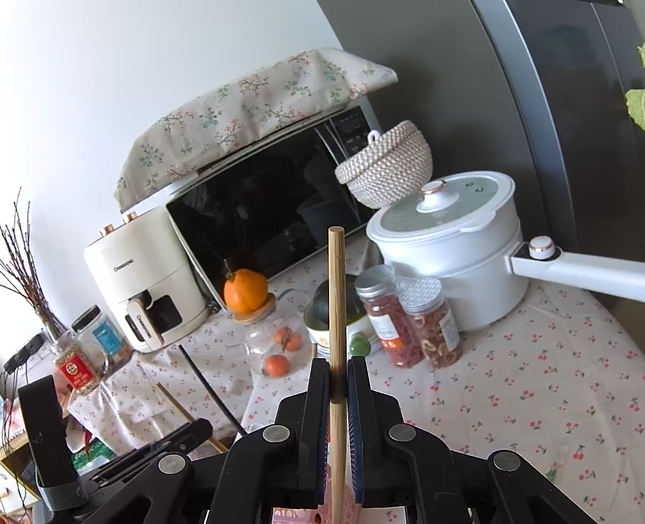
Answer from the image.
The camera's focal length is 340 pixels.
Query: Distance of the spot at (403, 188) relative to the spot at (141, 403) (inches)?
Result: 28.9 in
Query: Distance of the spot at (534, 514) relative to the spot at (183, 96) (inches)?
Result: 40.9 in
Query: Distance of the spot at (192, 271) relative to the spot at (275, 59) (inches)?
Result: 25.6 in
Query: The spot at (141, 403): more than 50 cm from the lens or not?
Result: yep
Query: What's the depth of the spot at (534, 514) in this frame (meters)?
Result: 0.038 m
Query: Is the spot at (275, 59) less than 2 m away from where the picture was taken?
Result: yep
